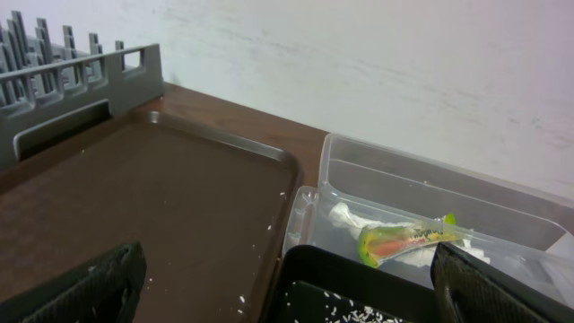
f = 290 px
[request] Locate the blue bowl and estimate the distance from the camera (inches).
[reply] I can't see the blue bowl here.
